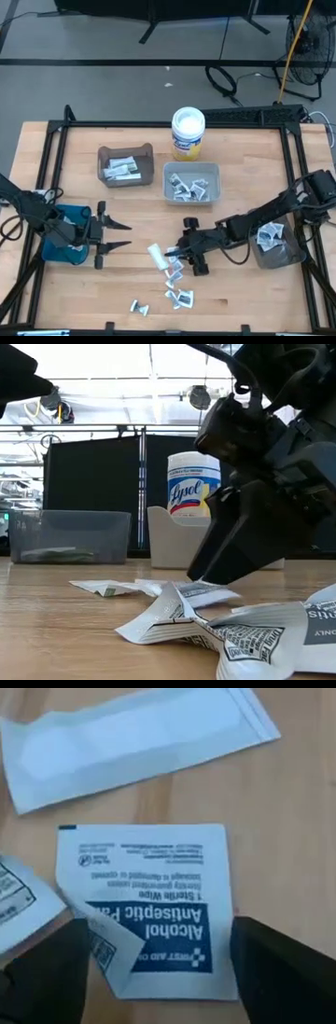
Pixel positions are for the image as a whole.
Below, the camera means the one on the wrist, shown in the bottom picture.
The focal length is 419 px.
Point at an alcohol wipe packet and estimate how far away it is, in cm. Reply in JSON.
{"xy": [147, 907], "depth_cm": 11.5}
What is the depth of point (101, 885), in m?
0.117
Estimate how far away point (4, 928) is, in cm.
10.8
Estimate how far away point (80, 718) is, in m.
0.138
